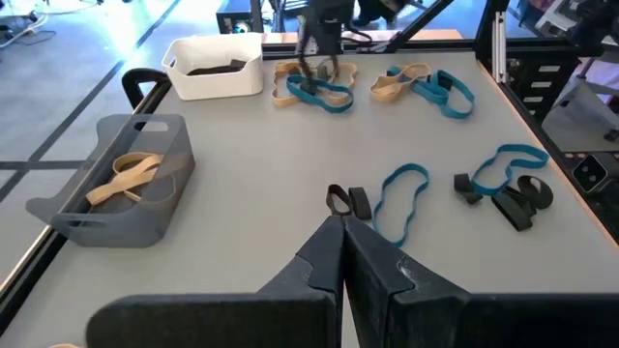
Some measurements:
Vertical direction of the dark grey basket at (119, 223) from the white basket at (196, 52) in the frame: down
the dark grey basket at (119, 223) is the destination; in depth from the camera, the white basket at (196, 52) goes closer
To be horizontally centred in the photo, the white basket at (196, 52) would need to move right.
